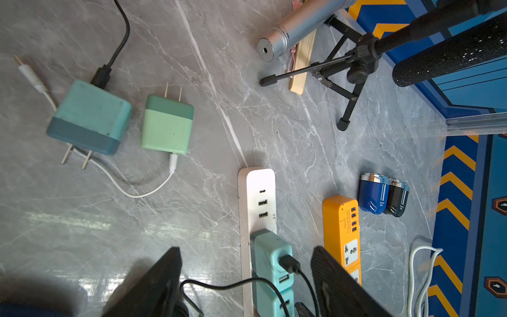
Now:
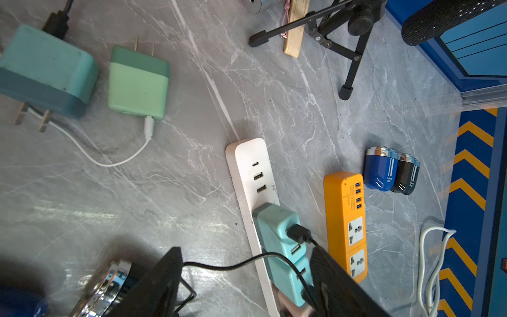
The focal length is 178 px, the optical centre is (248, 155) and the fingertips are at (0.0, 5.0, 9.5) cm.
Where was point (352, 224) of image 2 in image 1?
[348, 246]
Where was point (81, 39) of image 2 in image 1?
[118, 85]
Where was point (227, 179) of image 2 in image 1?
[237, 204]
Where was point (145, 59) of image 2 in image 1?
[174, 105]
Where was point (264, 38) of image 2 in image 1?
[274, 81]
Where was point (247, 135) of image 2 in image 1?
[256, 164]
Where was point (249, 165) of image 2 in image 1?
[256, 191]
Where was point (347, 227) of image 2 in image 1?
[343, 248]
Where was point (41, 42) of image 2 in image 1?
[91, 95]
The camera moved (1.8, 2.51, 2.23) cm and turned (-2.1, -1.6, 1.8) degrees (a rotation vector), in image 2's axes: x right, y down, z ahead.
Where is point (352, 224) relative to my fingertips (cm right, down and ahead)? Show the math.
Same point in image 1: (348, 246)
Lens distortion: small, but non-square pixels can throw off triangulation
Depth by eye ≈ 26.2 cm
Right of the camera ≈ 15.4 cm
Down from the camera ≈ 9.5 cm
From the fingertips = (right, down, depth) − fingertips = (15.4, 9.5, 26.2) − (0.0, 5.0, 9.5) = (15.4, 4.5, 16.7) cm
Would closing now pinch that exact spot? no
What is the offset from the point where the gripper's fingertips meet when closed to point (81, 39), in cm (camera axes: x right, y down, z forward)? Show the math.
Same point in image 1: (118, 85)
Lens distortion: small
With the camera's turn undone = (118, 85) rotated by (2.1, 1.6, -1.8) degrees = (121, 83)
Disparity in y = 83 − 39 = 44 px
Pixels from centre = 83 − 155 = -72 px
Depth = (focal length × move down − pixels from centre × move ahead) / disparity = (178 × 2.51 − (-72) × 2.23) / 44 = (446.78 − (-160.56)) / 44 = 607.34 / 44 = 13.8 cm
Right of the camera ≈ -13.0 cm
Down from the camera ≈ -8.5 cm
From the fingertips = (right, down, depth) − fingertips = (-13.0, -8.5, 13.8) − (0.0, 5.0, 9.5) = (-13.0, -13.5, 4.3) cm
Would closing now pinch that exact spot? no
